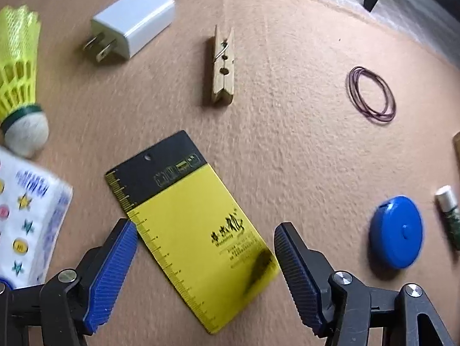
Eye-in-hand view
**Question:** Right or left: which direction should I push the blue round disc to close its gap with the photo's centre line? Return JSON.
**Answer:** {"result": "left"}

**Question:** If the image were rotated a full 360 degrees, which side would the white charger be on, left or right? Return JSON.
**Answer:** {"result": "left"}

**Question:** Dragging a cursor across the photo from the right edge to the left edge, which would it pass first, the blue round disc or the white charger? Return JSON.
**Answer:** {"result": "the blue round disc"}

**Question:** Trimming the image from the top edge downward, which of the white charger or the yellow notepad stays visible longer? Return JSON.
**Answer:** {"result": "the yellow notepad"}

